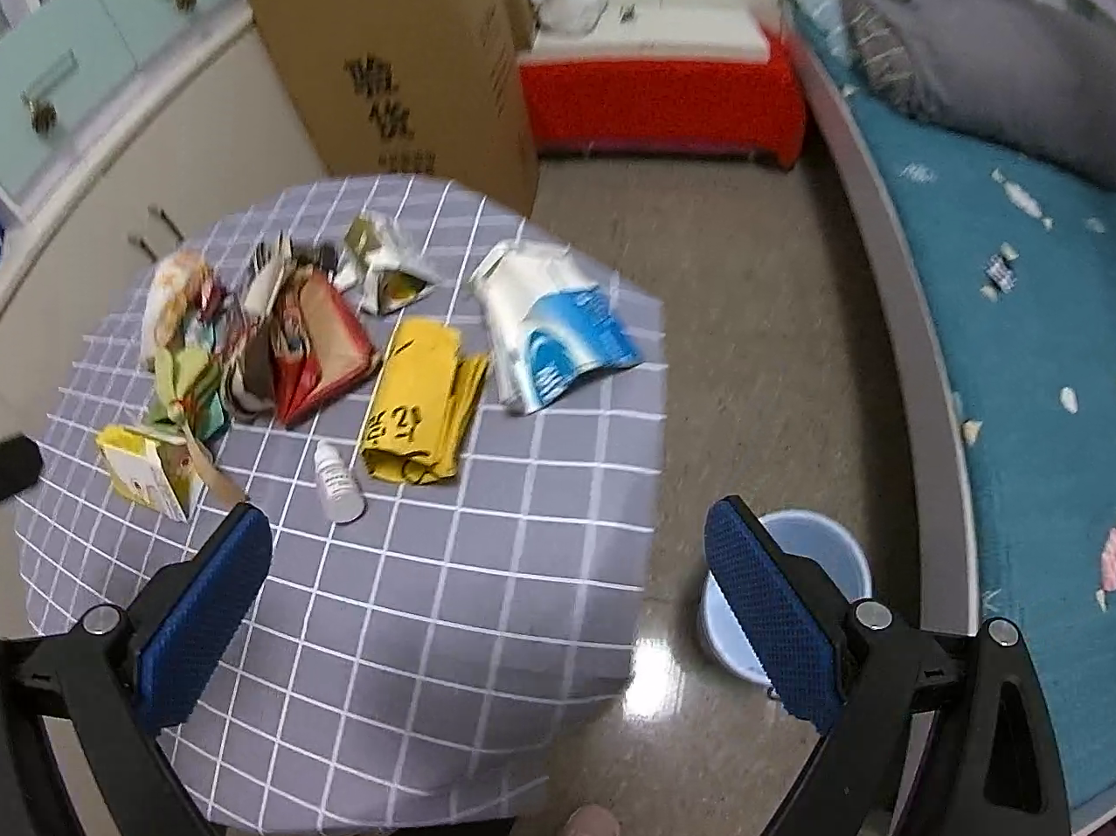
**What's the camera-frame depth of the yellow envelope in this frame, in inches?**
12

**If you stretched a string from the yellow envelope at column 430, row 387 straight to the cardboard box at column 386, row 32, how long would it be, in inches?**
35

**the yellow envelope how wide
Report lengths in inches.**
2

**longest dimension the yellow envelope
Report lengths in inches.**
4

